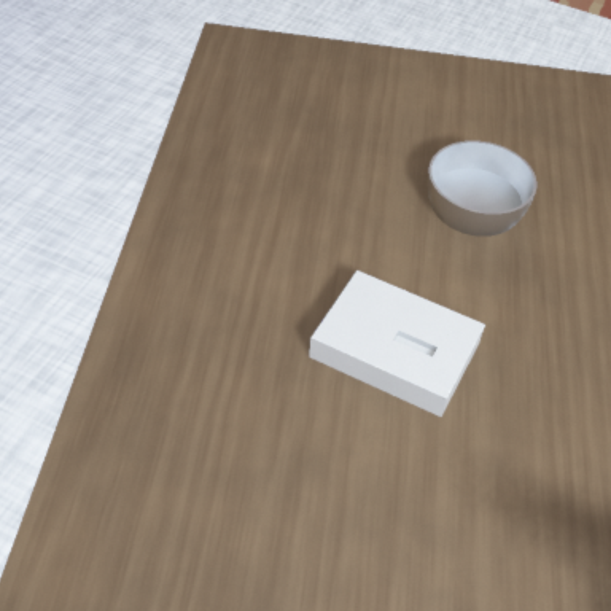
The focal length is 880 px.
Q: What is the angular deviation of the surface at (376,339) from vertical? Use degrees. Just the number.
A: 90
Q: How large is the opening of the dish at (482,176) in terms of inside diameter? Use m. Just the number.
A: 0.065
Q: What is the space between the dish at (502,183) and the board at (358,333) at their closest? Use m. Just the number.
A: 0.073
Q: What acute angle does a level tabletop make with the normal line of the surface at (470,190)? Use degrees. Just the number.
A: 90
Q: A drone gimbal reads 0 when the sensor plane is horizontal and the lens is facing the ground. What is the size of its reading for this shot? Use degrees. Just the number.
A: 40
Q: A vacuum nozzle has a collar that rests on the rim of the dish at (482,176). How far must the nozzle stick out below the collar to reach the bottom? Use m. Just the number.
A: 0.020
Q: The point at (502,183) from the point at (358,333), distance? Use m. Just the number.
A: 0.173
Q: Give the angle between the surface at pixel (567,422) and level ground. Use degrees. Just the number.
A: 0
